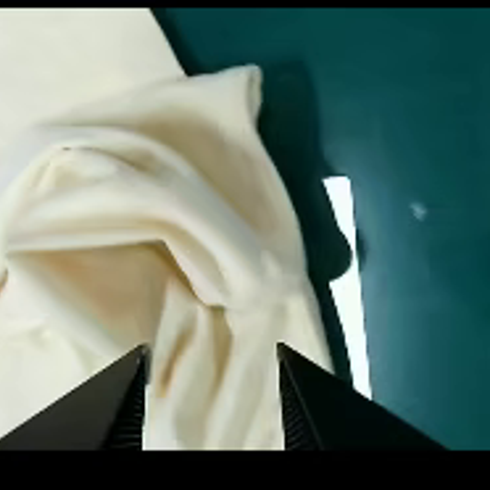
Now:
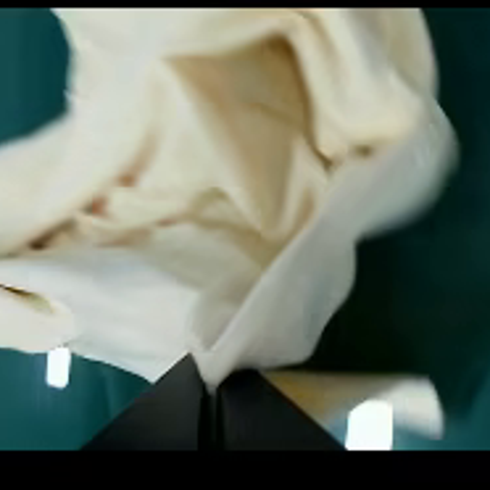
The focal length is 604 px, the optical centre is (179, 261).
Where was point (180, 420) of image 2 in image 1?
on the gripper
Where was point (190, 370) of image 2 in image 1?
on the gripper
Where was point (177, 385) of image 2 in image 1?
on the gripper
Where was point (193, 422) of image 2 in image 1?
on the gripper
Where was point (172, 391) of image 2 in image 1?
on the gripper
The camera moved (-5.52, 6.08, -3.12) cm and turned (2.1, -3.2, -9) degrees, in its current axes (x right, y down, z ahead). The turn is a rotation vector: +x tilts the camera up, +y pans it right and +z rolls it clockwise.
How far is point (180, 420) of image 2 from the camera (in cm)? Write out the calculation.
Same point in image 1: it moves with the camera, so can't triangulate
Estimated depth ≈ 12.0 cm
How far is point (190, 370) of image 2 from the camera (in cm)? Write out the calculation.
Same point in image 1: it moves with the camera, so can't triangulate
Estimated depth ≈ 14.5 cm
